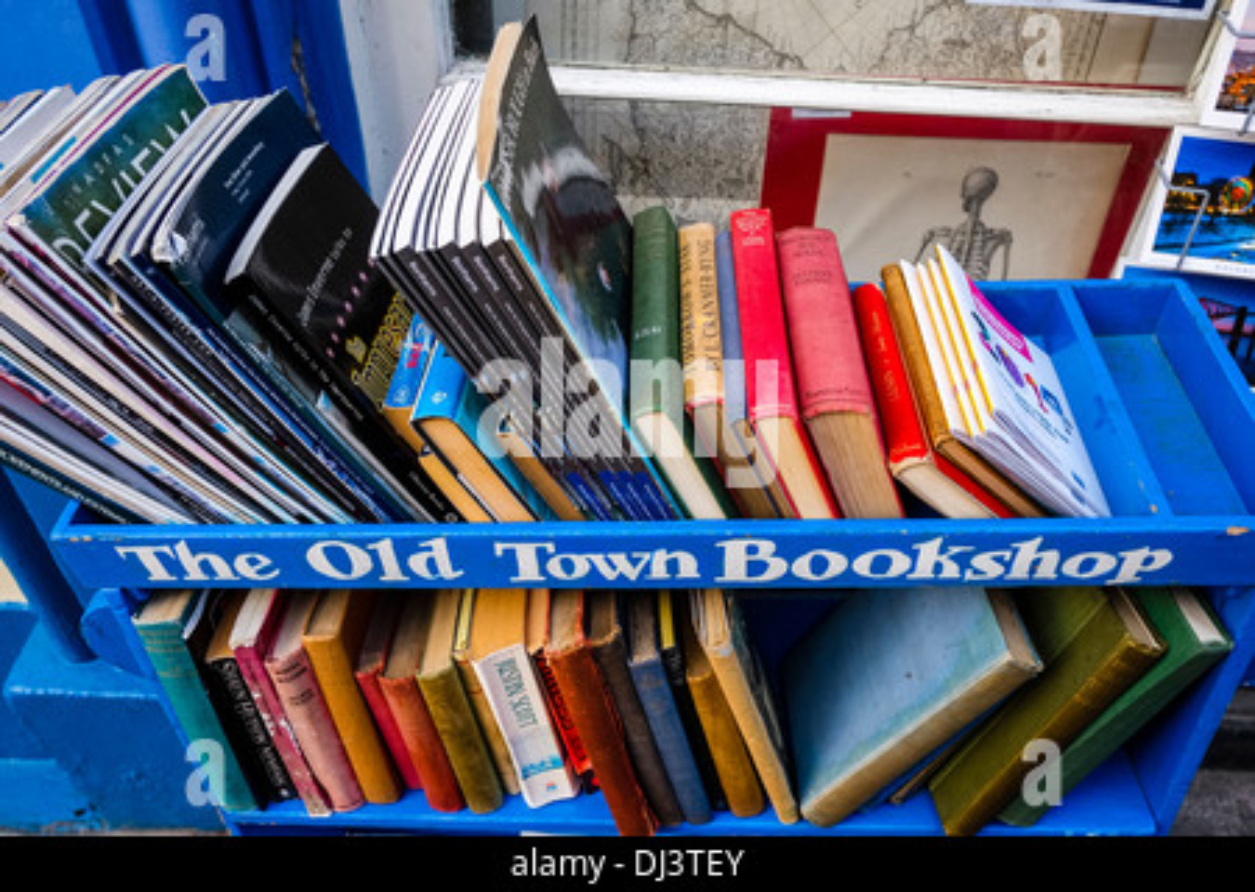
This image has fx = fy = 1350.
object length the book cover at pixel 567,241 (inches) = 10
